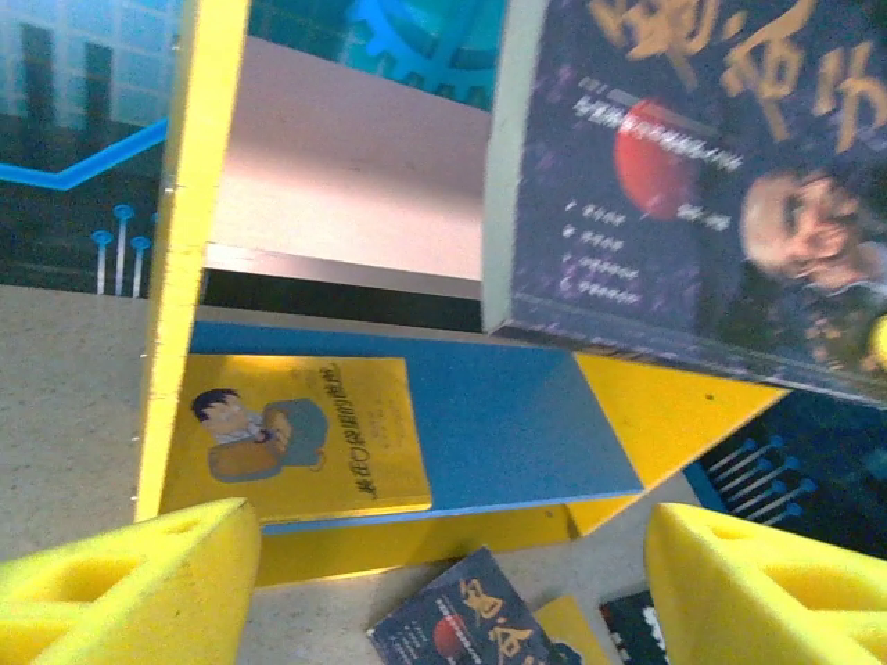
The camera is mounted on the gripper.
<question>Reading the objects left to right like words in a sentence, does the dark navy portrait book at pixel column 695, row 180 come before or after the yellow book at pixel column 297, row 438?</question>
<answer>after</answer>
<question>Which horizontal direction in the camera image points from the dark navy portrait book at pixel column 695, row 180 toward the yellow book at pixel column 297, row 438: left or right?</question>
<answer>left</answer>
<question>Calling sorted(objects, key=lambda o: o.y) on pixel coordinates with y pointing down, which is last, the dark navy portrait book at pixel column 695, row 180 or the yellow book at pixel column 297, row 438?</question>
<answer>the yellow book</answer>
